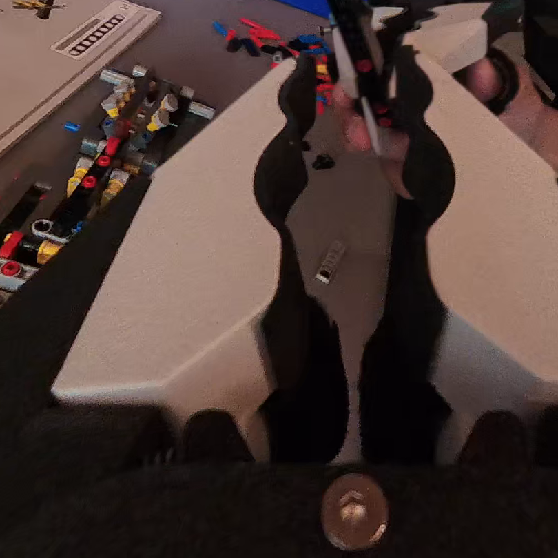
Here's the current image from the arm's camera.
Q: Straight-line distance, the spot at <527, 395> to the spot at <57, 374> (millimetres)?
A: 55 millimetres
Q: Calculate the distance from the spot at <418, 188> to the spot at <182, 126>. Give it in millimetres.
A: 272 millimetres
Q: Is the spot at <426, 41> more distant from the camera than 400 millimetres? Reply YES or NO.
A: NO
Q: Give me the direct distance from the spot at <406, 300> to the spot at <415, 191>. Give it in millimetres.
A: 211 millimetres
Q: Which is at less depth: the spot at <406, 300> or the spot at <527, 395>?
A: the spot at <527, 395>
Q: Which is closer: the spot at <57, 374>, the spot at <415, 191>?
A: the spot at <57, 374>
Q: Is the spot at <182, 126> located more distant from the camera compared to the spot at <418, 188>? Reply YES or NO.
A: YES
